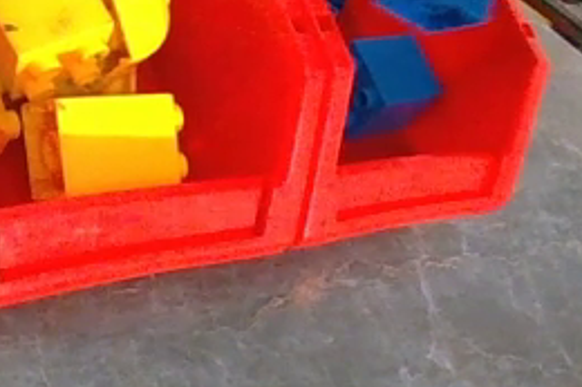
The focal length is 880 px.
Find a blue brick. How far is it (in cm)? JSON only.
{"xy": [395, 81], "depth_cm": 37.1}
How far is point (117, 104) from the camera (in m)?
0.27
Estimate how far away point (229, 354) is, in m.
0.31
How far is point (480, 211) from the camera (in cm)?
38.0
